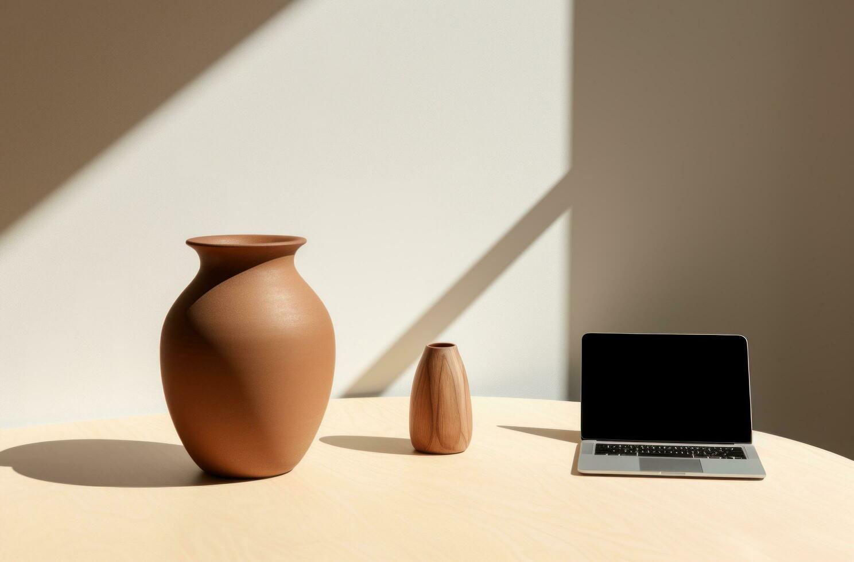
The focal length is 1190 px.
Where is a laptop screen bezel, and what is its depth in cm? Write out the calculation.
Pixel: (650, 334)
Edges: (580, 379), (750, 391)
Size in the image = √((750 - 580)² + (391 - 379)²) = 170 px
True size ≈ 31.4 cm
Distance = focal length · true size / size in the image = 1190 · 31.4 / 170 = 219.8 cm
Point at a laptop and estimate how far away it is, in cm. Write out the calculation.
Pixel: (667, 405)
Edges: (582, 391), (749, 420)
Size in the image = √((749 - 582)² + (420 - 391)²) = 169 px
True size ≈ 31.0 cm
Distance = focal length · true size / size in the image = 1190 · 31.0 / 169 = 218.3 cm
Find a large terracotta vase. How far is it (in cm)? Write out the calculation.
Pixel: (248, 357)
Edges: (246, 477), (248, 234)
Size in the image = √((248 - 246)² + (477 - 234)²) = 243 px
True size ≈ 39.8 cm
Distance = focal length · true size / size in the image = 1190 · 39.8 / 243 = 194.9 cm
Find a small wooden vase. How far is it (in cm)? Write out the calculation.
Pixel: (440, 402)
Edges: (441, 343), (441, 453)
Size in the image = 453 - 343 = 110 px
True size ≈ 19.8 cm
Distance = focal length · true size / size in the image = 1190 · 19.8 / 110 = 214.2 cm
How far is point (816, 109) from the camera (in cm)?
274.9
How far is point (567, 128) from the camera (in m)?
2.662
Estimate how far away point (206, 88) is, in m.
2.373
